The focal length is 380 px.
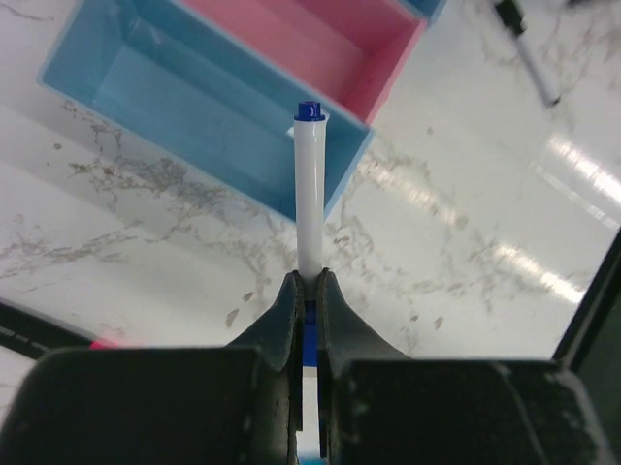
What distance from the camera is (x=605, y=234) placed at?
15.12 inches

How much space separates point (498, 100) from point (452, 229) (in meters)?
0.122

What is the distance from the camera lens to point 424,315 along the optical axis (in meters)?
0.341

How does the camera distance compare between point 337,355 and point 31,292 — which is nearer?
point 337,355

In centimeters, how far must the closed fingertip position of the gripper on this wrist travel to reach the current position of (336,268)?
16.7

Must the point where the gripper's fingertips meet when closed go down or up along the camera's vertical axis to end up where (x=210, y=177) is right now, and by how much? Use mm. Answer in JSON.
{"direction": "up", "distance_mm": 58}

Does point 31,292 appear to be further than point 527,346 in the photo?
No

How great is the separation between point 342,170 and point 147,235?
0.150 meters

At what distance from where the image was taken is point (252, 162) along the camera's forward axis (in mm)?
286

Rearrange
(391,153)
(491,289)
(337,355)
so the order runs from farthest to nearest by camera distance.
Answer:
(491,289) → (391,153) → (337,355)

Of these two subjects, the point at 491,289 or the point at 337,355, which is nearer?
the point at 337,355

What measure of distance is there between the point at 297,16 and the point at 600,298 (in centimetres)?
40.1

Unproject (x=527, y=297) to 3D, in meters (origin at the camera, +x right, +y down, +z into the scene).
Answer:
(0.206, 0.062, 0.368)

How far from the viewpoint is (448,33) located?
1.039 feet

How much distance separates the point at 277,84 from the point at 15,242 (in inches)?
8.12

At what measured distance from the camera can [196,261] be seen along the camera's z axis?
286 millimetres

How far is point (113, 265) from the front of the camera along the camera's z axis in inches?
10.71

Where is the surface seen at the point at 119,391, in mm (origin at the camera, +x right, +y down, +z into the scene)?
(-17, 14, 33)

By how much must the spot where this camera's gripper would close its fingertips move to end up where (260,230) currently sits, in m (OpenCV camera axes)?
(-0.041, -0.022, 0.147)

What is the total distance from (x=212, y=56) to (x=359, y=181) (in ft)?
0.467

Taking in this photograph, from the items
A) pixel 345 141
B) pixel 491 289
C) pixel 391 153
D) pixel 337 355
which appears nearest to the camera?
pixel 337 355

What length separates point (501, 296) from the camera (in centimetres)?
36.0

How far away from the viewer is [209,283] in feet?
0.953

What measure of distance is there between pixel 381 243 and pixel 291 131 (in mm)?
119

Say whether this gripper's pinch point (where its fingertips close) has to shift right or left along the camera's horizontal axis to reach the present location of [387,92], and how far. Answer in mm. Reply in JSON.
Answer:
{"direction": "right", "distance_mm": 45}

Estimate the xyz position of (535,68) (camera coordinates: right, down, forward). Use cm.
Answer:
(19.9, -15.0, 34.1)

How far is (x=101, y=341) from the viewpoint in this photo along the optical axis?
0.276 m
